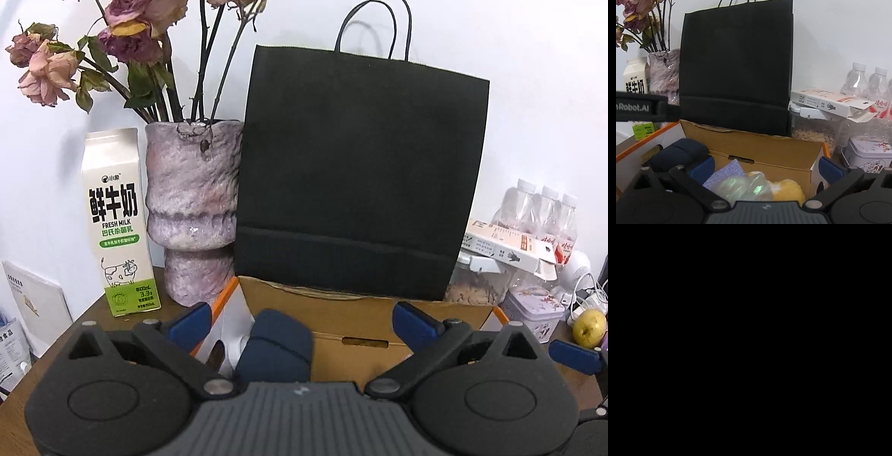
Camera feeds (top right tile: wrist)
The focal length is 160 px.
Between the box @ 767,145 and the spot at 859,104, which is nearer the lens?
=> The spot at 859,104 is closer.
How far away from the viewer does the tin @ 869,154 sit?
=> Roughly 24.0 cm.
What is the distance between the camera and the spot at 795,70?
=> I'd say 36.9 cm.
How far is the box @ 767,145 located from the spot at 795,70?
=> Estimated: 19.3 cm.
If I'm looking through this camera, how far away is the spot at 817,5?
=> Roughly 30.1 cm from the viewpoint.
